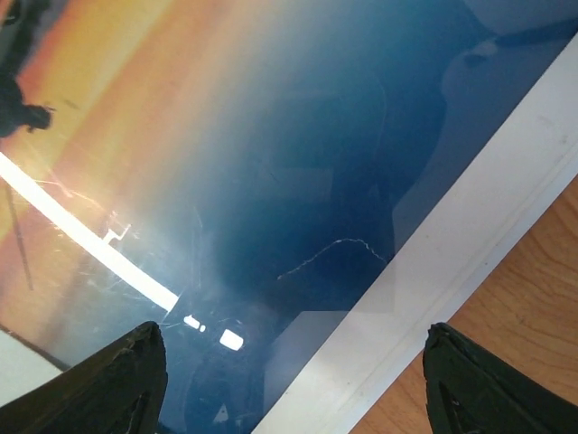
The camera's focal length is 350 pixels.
### depth of the surface at <479, 419>
Round it. Answer in a sentence.
The camera sees the surface at <479, 419> at a depth of 7 cm.

### Tell me how far into the scene the surface at <274, 416> sits, measured from the camera. Round it. Answer in a sentence.
The camera's distance to the surface at <274, 416> comes out to 14 cm.

### Estimate the true distance between the surface at <274, 416> and the surface at <405, 300>. Round it. Answer in a sentence.
Between the surface at <274, 416> and the surface at <405, 300>, the distance is 7 cm.

### Give the depth of the surface at <123, 165> relative to the camera. Round it. Answer in a sentence.
By my estimate, the surface at <123, 165> is 12 cm from the camera.

### Using depth, how far is the surface at <418, 268> from the surface at <230, 395>? Round it. Reply in plain English.
Straight-line distance, the surface at <418, 268> to the surface at <230, 395>: 9 cm.

